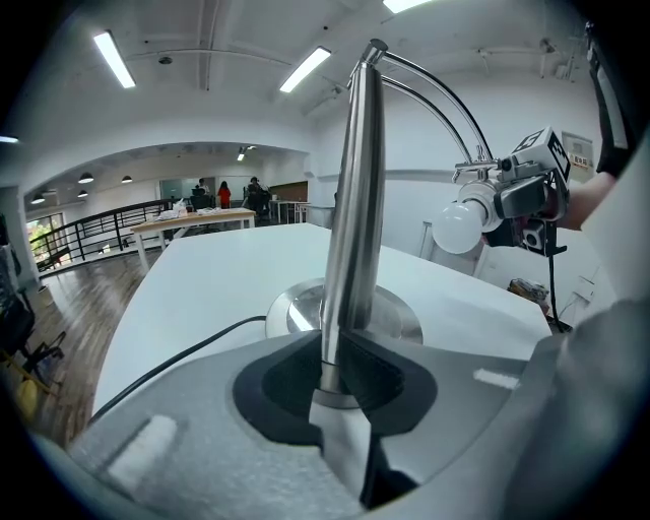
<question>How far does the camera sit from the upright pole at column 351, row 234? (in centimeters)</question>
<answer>Roughly 9cm</answer>
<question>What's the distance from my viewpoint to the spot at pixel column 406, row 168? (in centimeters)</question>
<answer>Roughly 208cm</answer>
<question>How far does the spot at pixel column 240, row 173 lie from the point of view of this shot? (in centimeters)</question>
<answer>Roughly 503cm</answer>
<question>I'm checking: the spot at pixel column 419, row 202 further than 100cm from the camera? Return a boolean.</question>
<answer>True</answer>
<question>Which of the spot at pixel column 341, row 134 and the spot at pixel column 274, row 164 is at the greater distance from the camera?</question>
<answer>The spot at pixel column 274, row 164</answer>
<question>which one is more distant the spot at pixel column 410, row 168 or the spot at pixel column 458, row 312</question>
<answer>The spot at pixel column 410, row 168</answer>
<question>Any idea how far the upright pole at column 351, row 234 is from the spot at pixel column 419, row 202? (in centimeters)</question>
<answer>Roughly 259cm</answer>
